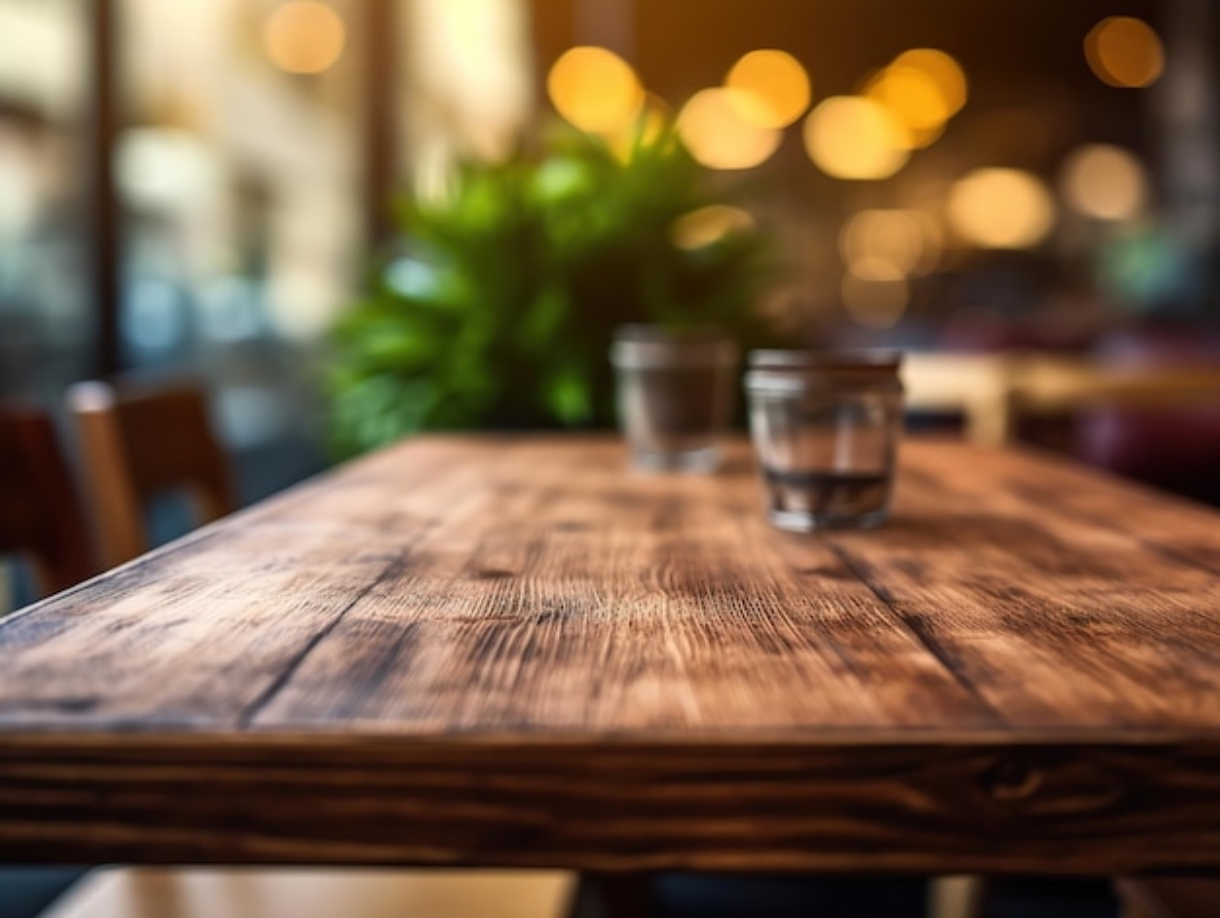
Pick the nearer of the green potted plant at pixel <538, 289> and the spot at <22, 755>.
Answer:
the spot at <22, 755>
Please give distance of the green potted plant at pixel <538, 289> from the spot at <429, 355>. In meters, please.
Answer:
0.14 m
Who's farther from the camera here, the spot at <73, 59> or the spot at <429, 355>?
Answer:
the spot at <73, 59>
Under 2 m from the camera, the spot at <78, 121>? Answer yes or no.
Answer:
no
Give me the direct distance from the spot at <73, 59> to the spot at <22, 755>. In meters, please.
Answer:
1.90 m
